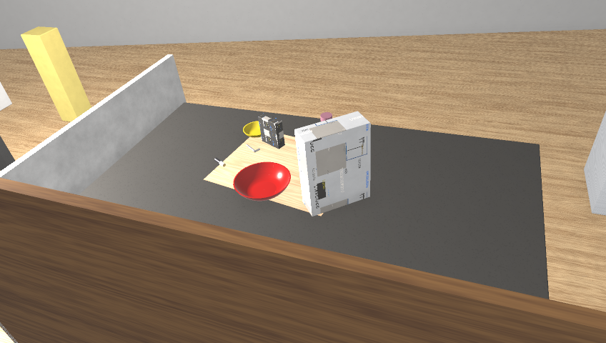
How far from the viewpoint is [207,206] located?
1120 millimetres

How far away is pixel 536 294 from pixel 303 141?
54.0 centimetres

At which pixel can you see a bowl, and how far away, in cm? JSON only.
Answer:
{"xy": [261, 181], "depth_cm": 117.4}

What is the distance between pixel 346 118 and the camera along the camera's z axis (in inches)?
38.85

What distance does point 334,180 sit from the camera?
1016 mm

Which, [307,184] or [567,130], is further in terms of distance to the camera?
[567,130]

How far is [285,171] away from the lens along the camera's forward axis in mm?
1153

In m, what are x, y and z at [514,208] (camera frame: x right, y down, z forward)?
(0.491, 0.085, 1.018)

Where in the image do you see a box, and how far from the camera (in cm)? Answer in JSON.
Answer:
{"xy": [334, 162], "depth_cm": 98.6}

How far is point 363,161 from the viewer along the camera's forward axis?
3.342 ft

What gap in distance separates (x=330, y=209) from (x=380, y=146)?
0.989ft

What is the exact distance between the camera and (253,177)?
46.29 inches

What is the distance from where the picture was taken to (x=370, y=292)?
18.47 inches

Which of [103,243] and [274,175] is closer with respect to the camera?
[103,243]

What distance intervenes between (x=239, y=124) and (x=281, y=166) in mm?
332

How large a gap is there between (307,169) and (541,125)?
2065 millimetres

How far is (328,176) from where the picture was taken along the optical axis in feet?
3.286

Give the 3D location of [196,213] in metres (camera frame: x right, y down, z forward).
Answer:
(-0.266, 0.105, 1.102)

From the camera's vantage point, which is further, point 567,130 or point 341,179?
point 567,130
